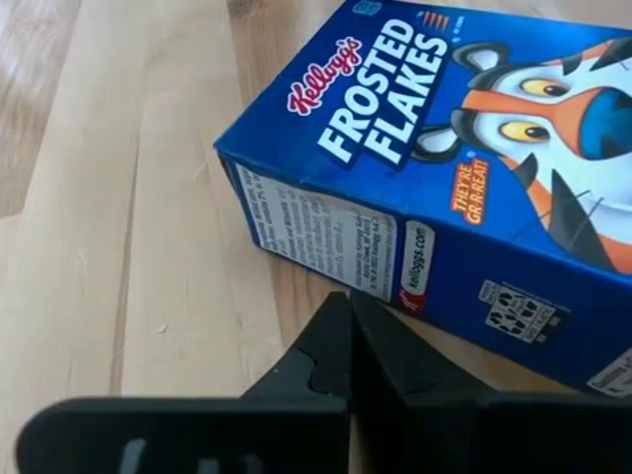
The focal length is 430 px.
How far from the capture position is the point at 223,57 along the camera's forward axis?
0.187 metres

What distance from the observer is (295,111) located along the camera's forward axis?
0.336 feet

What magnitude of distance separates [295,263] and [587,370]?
7.4cm

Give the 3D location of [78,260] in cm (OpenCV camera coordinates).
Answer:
(-7.5, 0.7, 13.2)

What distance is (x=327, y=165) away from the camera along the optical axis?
91 millimetres

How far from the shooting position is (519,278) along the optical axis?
3.15 inches

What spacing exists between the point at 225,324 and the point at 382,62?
0.264 feet

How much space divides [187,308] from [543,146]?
0.096 meters

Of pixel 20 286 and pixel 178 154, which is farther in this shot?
pixel 178 154

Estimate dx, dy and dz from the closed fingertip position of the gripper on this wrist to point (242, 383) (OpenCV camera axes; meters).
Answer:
(-0.026, 0.018, -0.004)

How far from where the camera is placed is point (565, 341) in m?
0.087

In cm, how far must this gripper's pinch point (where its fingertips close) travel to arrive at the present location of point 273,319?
2.0

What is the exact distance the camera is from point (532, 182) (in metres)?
0.082

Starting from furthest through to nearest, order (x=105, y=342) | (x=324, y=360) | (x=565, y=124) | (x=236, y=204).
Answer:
1. (x=236, y=204)
2. (x=105, y=342)
3. (x=565, y=124)
4. (x=324, y=360)

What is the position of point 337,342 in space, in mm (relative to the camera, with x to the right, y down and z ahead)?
(4, 19, 76)

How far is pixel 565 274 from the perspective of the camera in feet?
0.241

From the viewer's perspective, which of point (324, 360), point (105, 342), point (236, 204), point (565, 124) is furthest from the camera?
point (236, 204)

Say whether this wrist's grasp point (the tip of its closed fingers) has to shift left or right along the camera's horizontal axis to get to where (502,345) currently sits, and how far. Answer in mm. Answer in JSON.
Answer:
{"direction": "right", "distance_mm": 36}

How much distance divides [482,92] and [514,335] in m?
0.055

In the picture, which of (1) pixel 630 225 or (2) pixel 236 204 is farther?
(2) pixel 236 204

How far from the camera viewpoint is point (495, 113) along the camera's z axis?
0.094 meters

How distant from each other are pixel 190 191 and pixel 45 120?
0.085 m

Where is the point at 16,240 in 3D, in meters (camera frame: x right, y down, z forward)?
(-0.101, 0.001, 0.139)

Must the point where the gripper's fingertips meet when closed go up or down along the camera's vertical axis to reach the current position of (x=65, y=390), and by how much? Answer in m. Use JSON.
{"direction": "down", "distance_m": 0.021}

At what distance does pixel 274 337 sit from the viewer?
0.112 meters

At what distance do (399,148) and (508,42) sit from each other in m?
0.047

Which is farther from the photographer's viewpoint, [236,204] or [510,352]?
[236,204]
